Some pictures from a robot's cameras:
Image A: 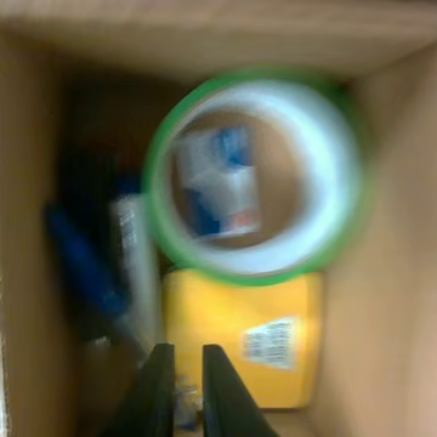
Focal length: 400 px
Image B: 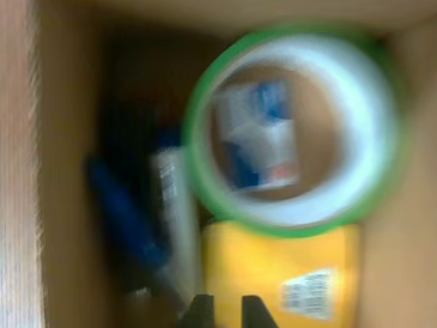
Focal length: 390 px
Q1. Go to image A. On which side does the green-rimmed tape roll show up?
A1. right

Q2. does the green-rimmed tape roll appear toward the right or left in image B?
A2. right

